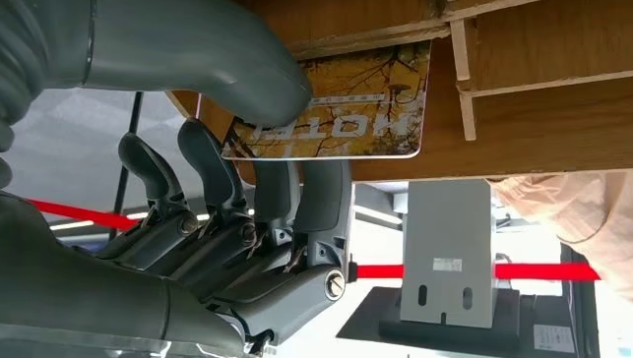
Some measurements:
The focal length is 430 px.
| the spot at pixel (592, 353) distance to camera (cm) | 280.4 |
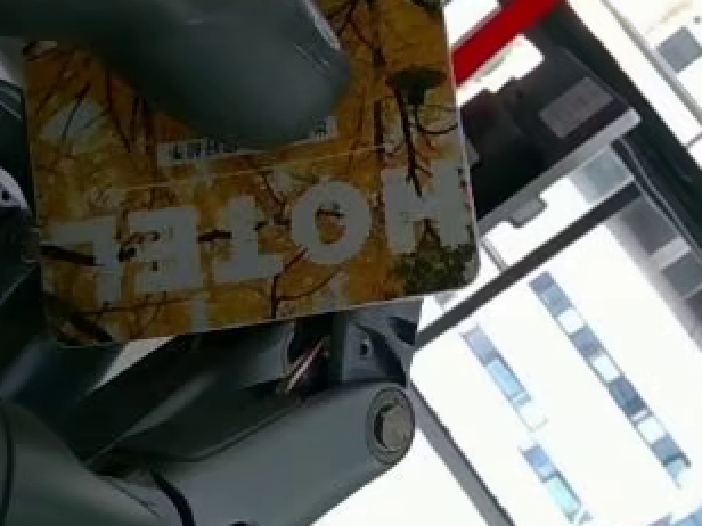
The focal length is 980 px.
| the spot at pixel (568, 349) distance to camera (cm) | 394.9 |
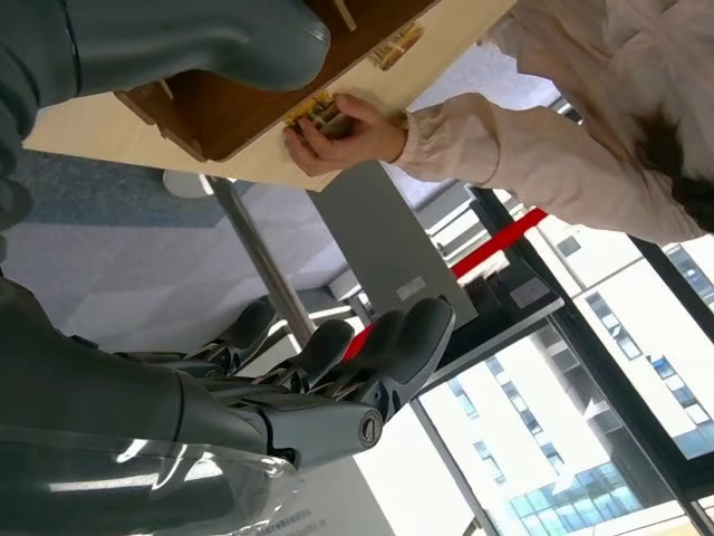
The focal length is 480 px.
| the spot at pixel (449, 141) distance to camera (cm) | 59.6 |
